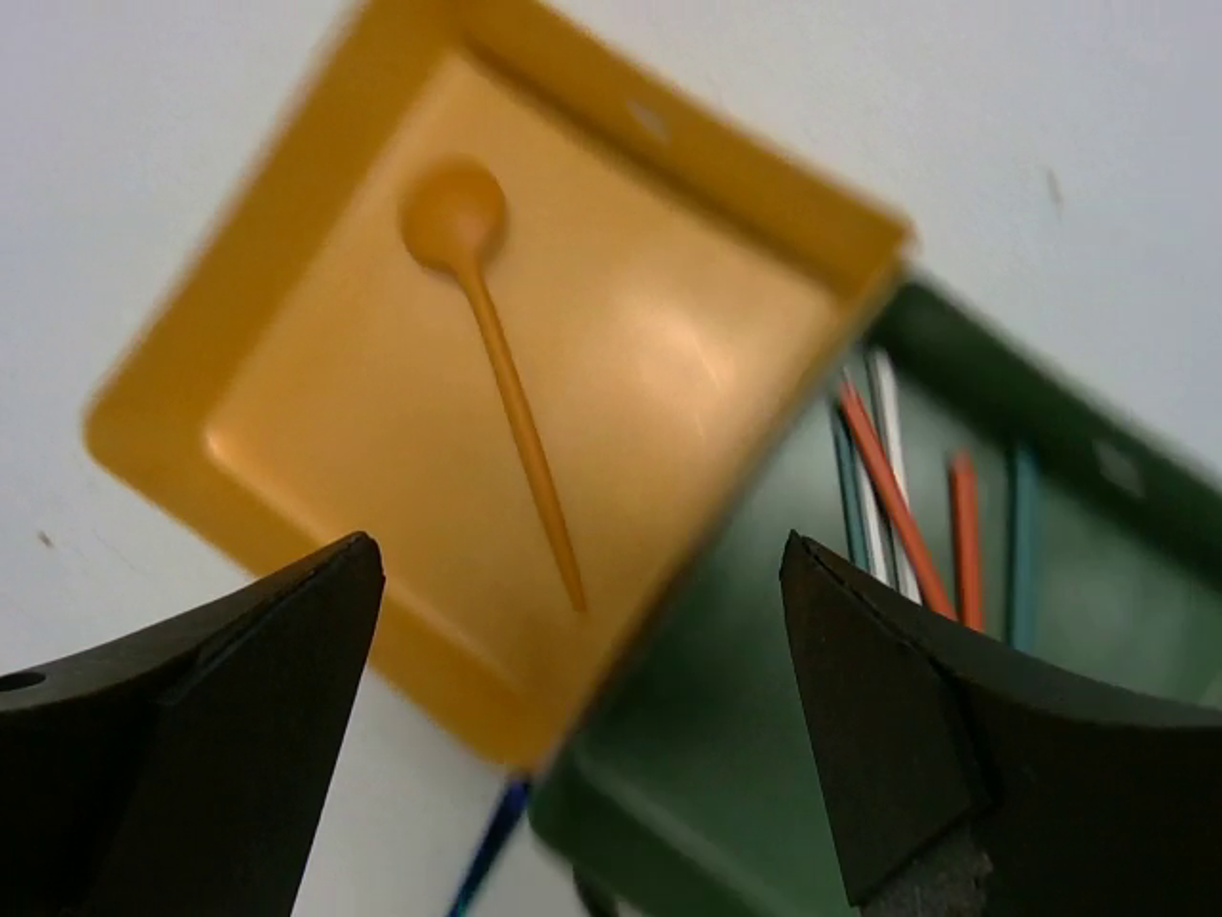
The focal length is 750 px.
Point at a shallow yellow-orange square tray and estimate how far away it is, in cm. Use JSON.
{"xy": [308, 400], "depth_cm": 28.8}
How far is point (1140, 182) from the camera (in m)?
0.264
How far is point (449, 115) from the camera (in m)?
0.286
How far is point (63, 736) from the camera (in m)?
0.063
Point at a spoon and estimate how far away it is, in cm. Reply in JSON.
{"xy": [451, 218], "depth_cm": 28.0}
